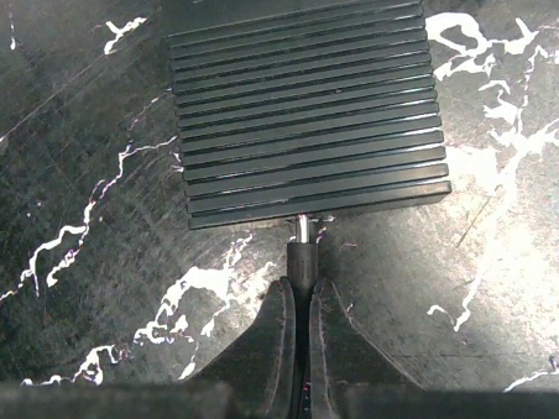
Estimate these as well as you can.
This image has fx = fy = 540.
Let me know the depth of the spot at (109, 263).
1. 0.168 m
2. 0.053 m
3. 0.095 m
1
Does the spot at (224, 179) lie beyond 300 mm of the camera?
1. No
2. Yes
1
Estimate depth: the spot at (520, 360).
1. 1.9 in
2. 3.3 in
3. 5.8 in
3
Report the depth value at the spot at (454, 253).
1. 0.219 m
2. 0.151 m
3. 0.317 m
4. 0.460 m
2
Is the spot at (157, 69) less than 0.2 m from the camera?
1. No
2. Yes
2
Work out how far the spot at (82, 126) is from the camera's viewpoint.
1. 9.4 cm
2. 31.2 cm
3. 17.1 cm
3
